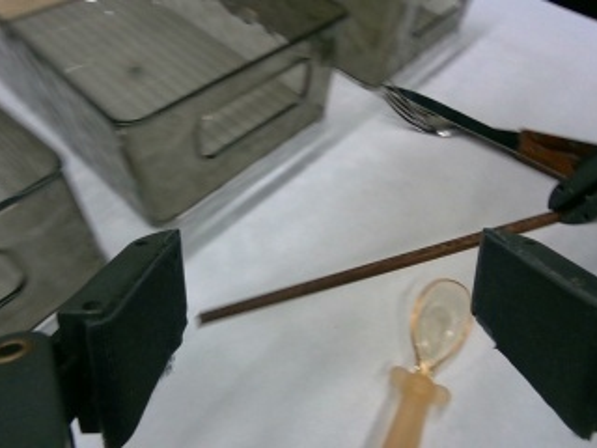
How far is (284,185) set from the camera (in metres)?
0.253

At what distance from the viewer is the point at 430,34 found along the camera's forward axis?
331 mm

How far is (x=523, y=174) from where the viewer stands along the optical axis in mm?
279

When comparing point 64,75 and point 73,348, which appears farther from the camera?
point 64,75

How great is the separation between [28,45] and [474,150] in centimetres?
27.3

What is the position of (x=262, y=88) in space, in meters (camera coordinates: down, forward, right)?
(-0.101, 0.301, -0.027)

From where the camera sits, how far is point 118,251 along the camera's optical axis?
0.708ft

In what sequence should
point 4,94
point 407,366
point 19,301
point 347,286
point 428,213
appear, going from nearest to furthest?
point 19,301 → point 407,366 → point 347,286 → point 428,213 → point 4,94

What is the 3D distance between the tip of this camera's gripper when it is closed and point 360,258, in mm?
118

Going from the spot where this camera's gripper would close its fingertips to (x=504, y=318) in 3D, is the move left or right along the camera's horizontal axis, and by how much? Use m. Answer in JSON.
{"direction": "right", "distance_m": 0.036}

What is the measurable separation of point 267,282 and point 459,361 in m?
0.104

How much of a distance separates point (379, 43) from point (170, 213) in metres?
0.189

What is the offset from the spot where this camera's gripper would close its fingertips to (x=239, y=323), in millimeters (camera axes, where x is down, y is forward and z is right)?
(42, 86, -39)

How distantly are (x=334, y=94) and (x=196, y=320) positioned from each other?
200 millimetres

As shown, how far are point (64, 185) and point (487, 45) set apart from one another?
0.374m

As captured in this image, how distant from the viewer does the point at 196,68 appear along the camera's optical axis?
31.0 cm

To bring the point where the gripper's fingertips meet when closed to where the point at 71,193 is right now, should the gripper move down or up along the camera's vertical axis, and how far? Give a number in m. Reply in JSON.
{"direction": "up", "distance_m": 0.020}

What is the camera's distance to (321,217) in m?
0.241

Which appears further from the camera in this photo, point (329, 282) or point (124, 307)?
point (329, 282)

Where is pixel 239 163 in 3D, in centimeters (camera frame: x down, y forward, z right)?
(-3.6, 24.2, -3.5)

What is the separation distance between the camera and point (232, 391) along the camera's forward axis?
181 millimetres

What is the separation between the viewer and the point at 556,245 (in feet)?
0.807

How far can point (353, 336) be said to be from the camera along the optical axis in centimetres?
20.1

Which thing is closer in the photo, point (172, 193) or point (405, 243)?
point (172, 193)

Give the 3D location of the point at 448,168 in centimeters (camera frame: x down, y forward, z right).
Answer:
(-3.7, 27.5, 10.2)

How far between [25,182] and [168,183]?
95 mm

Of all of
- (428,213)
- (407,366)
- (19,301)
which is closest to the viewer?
(19,301)
